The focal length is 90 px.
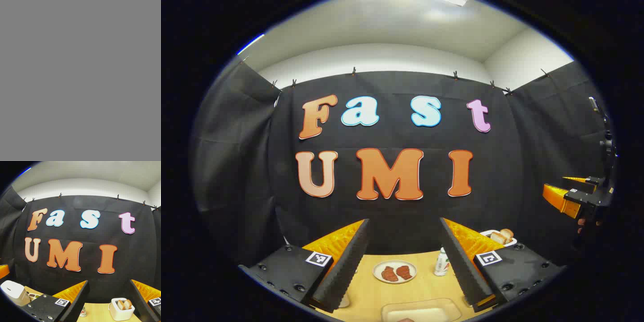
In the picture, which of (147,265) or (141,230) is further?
(141,230)

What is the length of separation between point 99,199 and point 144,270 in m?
1.07

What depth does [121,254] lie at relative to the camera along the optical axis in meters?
0.70

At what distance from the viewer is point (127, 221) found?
0.78 m

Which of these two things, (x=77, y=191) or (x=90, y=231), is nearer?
(x=90, y=231)

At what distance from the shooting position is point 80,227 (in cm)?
84.1

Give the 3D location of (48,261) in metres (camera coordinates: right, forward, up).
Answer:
(-0.351, 0.813, -0.228)

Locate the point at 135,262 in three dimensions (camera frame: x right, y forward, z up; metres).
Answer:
(0.514, 0.646, -0.236)

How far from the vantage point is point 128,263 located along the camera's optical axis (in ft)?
2.18

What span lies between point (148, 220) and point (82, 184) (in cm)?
142.8

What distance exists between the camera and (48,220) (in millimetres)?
901

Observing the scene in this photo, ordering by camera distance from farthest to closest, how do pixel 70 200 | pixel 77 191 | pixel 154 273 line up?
pixel 77 191 > pixel 70 200 > pixel 154 273

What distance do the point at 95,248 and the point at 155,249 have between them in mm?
658

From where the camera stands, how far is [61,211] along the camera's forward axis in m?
0.92

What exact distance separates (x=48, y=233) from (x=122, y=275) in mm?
891

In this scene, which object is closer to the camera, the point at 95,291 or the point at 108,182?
the point at 95,291

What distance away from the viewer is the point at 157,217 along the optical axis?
0.75m

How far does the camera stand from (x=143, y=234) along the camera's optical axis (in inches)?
28.08

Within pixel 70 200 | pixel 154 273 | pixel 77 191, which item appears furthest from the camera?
pixel 77 191

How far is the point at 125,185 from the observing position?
1360 millimetres

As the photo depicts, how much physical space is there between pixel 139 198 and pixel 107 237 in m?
1.47

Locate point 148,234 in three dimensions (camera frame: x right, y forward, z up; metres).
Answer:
(0.734, 0.707, 0.102)

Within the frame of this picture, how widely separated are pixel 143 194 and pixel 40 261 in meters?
2.47
